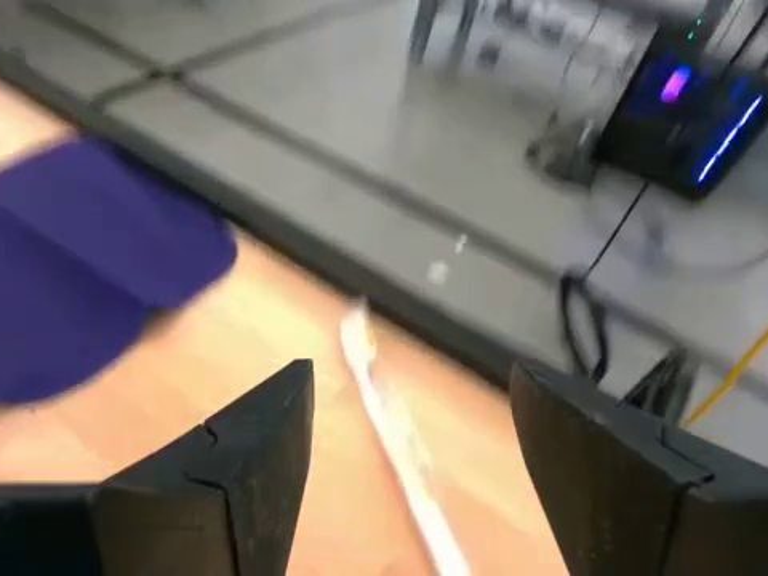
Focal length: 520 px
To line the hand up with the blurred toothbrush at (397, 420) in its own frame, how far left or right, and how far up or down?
You'd move 9 mm to the right and 106 mm down.
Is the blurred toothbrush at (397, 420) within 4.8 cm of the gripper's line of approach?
Nope
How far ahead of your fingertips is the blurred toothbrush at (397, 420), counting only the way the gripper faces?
Estimated 137 mm.
